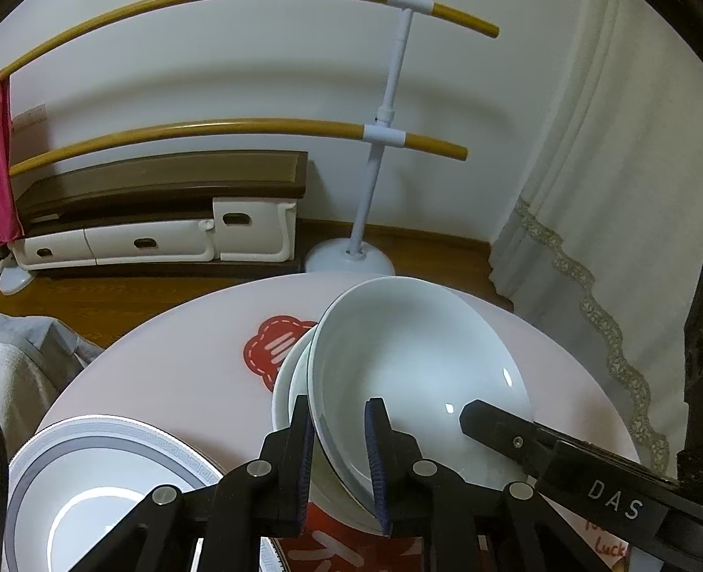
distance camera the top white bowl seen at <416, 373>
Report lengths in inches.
It's 6.0 in away.
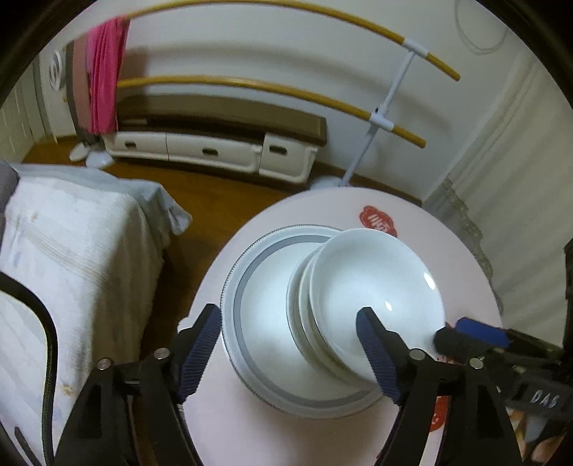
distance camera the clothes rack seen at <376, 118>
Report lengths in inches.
It's 35.2 in away.
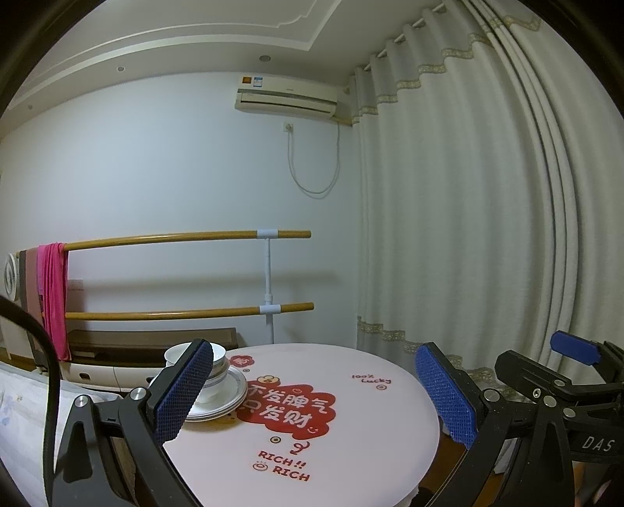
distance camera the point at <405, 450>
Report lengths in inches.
It's 11.1 in away.
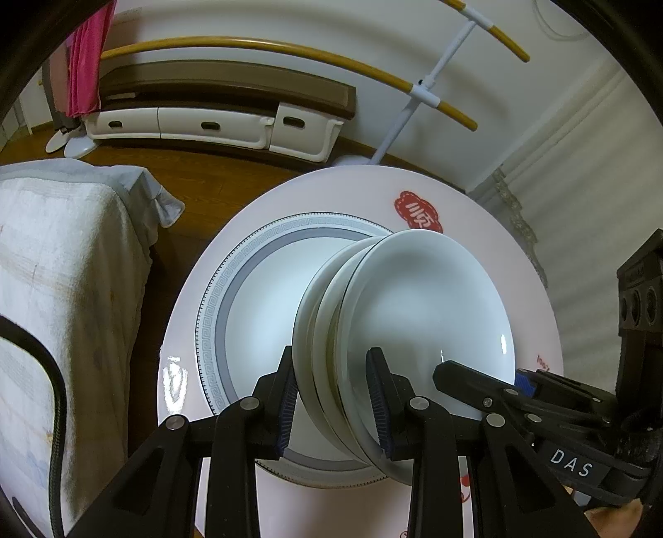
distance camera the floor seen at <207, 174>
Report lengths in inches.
It's 41.7 in away.
